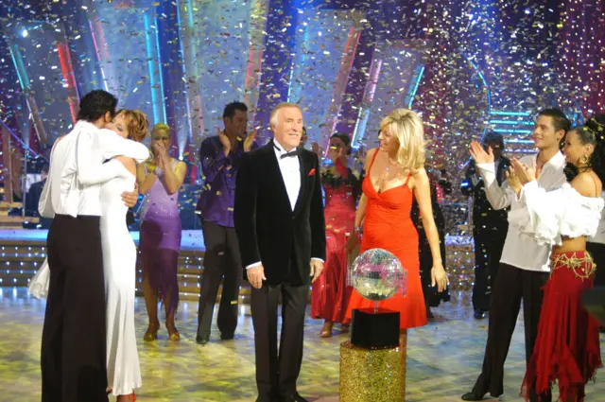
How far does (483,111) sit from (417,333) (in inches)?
219

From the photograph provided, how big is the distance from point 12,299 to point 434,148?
19.7 feet

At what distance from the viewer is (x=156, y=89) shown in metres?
12.7

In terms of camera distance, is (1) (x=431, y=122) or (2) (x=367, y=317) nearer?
(2) (x=367, y=317)

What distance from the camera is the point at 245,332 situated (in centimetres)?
705

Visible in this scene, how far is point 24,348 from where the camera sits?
6266mm

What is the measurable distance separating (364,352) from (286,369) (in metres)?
0.64

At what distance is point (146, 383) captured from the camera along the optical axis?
5270 mm

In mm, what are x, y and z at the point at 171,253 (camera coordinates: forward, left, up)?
(6688, 993, -402)

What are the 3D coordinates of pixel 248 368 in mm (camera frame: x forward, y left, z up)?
(5781, 356, -1097)

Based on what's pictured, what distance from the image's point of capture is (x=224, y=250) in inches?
265

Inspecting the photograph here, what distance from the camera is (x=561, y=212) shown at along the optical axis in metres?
4.24

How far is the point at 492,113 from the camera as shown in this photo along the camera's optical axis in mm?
12570

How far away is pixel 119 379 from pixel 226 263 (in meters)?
2.54

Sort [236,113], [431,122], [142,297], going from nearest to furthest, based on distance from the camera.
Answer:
[236,113], [142,297], [431,122]

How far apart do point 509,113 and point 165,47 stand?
16.6 ft

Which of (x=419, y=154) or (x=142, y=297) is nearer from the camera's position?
(x=419, y=154)

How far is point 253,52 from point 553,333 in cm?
839

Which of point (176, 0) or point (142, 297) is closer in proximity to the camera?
point (142, 297)

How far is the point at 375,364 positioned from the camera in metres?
4.18

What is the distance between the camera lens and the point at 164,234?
6.66 meters

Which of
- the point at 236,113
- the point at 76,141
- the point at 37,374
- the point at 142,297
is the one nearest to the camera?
the point at 76,141

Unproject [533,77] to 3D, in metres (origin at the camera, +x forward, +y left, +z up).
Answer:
(12.38, -3.24, 1.74)
